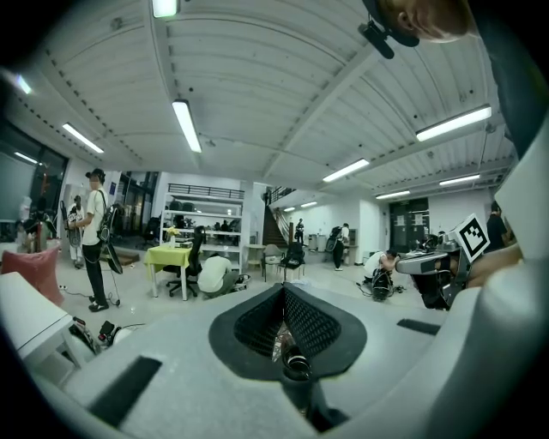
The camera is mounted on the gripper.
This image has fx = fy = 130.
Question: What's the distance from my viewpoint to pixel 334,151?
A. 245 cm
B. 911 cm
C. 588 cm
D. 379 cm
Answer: A

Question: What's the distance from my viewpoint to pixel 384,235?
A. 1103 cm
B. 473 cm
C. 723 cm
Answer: B

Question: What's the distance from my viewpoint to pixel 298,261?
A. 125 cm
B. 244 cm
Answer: B

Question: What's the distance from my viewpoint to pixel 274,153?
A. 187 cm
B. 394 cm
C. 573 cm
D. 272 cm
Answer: D

